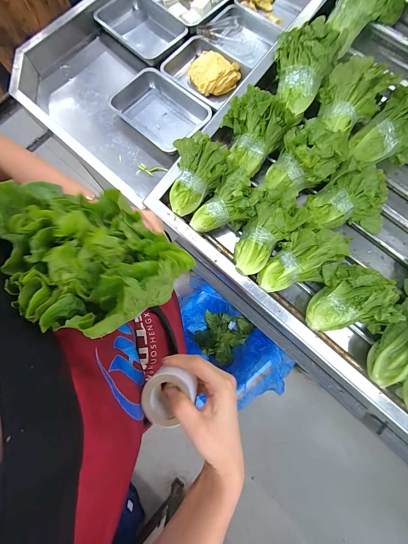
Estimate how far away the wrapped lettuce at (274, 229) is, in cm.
50.1
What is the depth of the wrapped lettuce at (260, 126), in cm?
51.4
